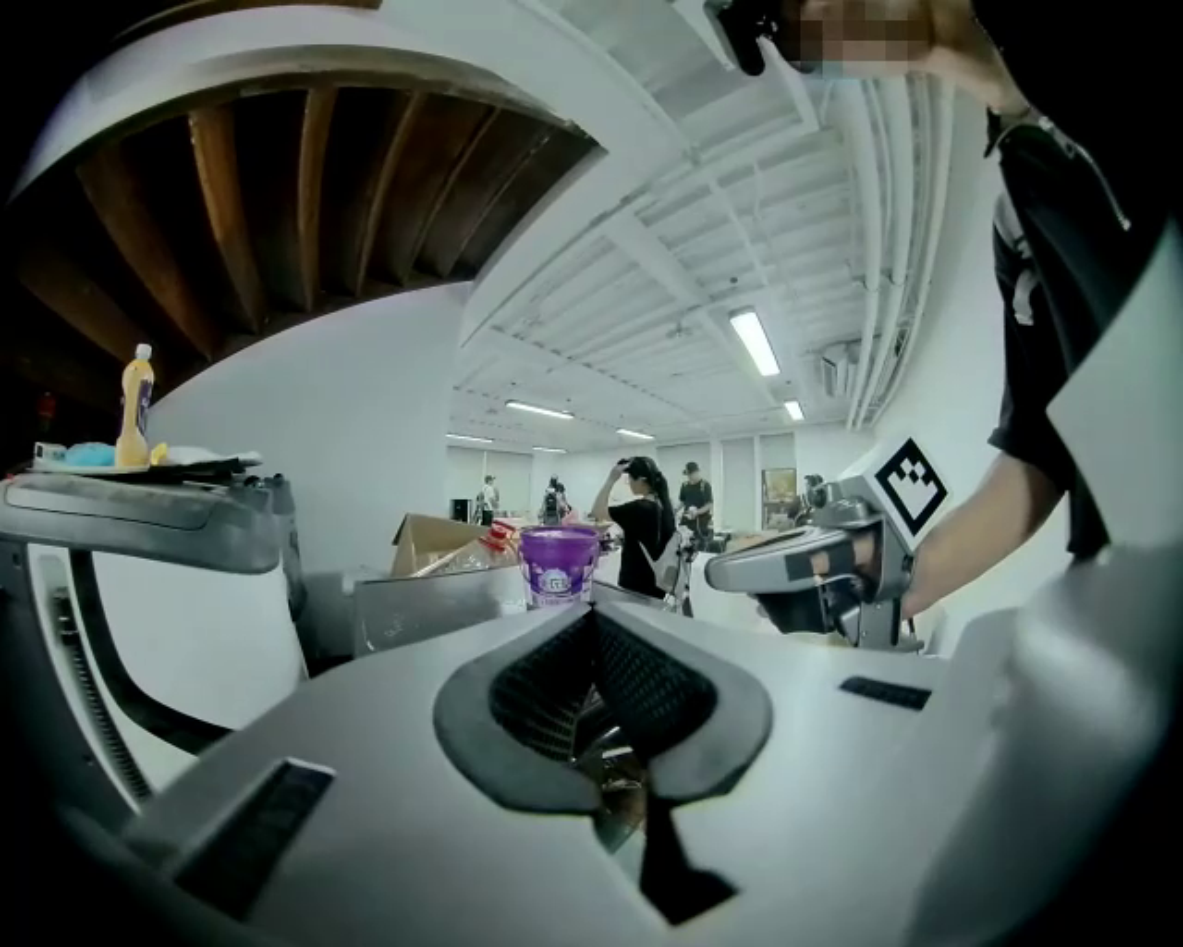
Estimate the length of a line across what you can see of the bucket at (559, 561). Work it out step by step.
Actual size ≈ 13.9 cm
Edge pixels: (522, 565), (594, 565)
Apparent size = 594 − 522 = 72 px
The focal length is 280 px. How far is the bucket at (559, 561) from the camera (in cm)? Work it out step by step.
Distance from the camera = focal length × actual size / apparent size = 280 × 13.9 / 72 = 54.1 cm
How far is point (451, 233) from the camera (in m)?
1.141
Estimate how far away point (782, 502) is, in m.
4.629
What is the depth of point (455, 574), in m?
0.755
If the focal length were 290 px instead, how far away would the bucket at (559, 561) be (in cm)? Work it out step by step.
Distance from the camera = focal length × actual size / apparent size = 290 × 13.9 / 72 = 56.0 cm
